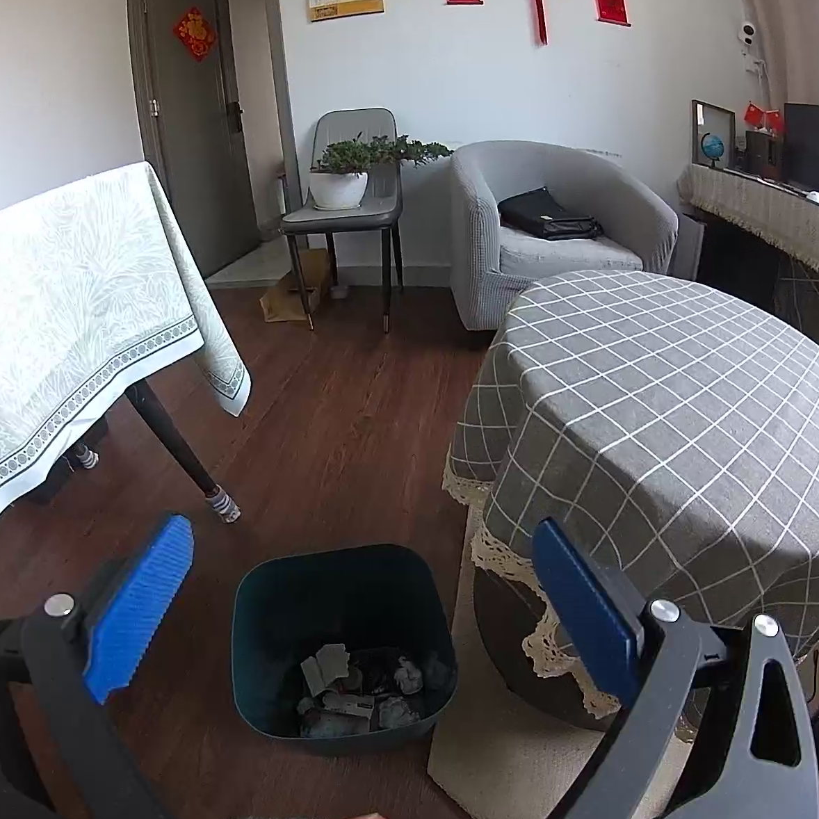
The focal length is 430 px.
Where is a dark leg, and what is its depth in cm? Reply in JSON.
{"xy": [290, 238], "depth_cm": 148.7}
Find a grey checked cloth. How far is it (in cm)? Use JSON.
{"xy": [692, 439], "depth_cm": 23.1}
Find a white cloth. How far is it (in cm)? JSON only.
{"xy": [101, 298], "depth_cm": 45.6}
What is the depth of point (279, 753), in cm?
47.3
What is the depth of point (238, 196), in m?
2.583
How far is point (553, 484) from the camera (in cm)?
26.9
